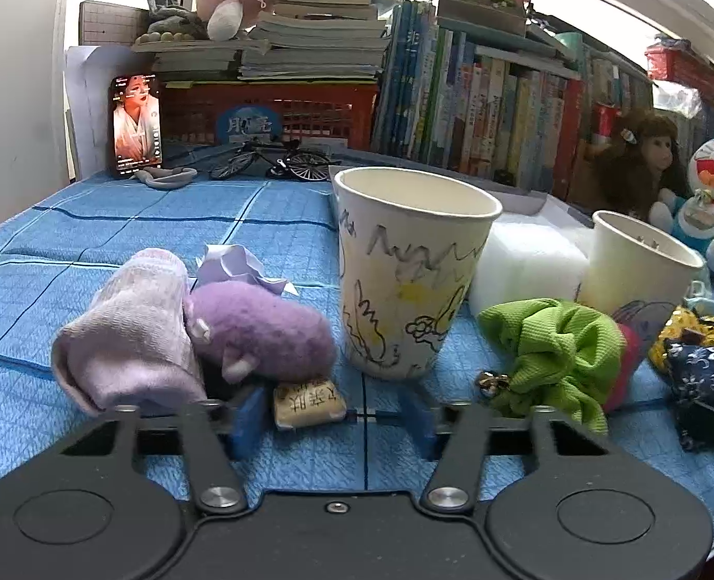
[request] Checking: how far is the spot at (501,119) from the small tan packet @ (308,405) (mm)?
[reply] approx 627 millimetres
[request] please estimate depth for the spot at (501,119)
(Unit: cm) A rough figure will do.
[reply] Roughly 60 centimetres.
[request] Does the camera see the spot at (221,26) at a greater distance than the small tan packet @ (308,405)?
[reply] yes
